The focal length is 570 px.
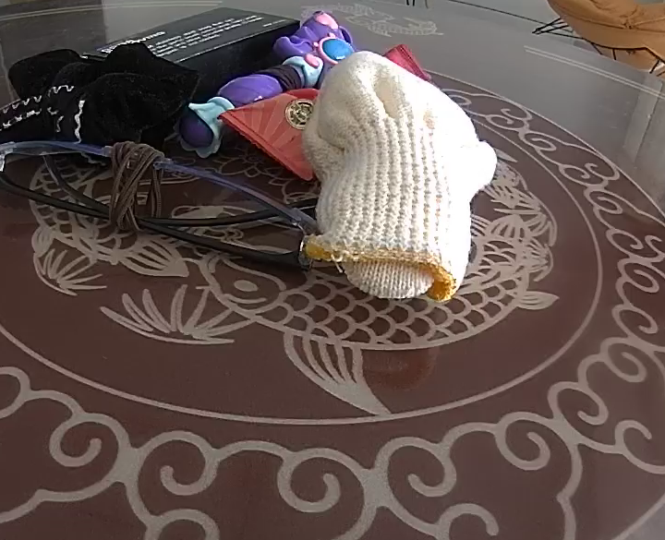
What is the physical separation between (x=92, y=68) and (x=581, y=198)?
0.750 feet

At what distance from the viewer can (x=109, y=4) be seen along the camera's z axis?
487 mm

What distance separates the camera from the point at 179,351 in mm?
161

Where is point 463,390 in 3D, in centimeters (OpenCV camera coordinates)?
(3.8, 3.3, 16.0)

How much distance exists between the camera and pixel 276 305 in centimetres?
17.9

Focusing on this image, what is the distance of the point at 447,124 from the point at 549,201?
90mm

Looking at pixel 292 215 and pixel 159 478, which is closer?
pixel 159 478

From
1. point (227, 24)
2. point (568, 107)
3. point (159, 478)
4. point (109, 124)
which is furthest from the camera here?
point (568, 107)

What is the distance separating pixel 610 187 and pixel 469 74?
5.49 inches

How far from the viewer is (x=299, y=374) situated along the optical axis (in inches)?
6.23

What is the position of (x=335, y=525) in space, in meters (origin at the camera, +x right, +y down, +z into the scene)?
(0.002, 0.059, 0.124)

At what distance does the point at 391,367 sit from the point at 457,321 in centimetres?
3.2

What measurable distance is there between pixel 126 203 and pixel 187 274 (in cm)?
3.6

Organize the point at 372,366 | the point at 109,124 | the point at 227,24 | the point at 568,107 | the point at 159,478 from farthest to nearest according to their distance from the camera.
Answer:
the point at 568,107, the point at 227,24, the point at 109,124, the point at 372,366, the point at 159,478

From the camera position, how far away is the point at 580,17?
1635 mm

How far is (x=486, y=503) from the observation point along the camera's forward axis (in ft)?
0.432

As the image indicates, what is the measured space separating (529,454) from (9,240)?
0.198 meters

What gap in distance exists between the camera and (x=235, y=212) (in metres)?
0.216

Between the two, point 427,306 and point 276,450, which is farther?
point 427,306

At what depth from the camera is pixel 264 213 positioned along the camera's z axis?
0.207 m

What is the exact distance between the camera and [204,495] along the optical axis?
126 millimetres

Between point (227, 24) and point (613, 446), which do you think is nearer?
point (613, 446)

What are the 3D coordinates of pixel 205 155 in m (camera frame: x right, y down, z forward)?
(-0.053, -0.052, 0.243)
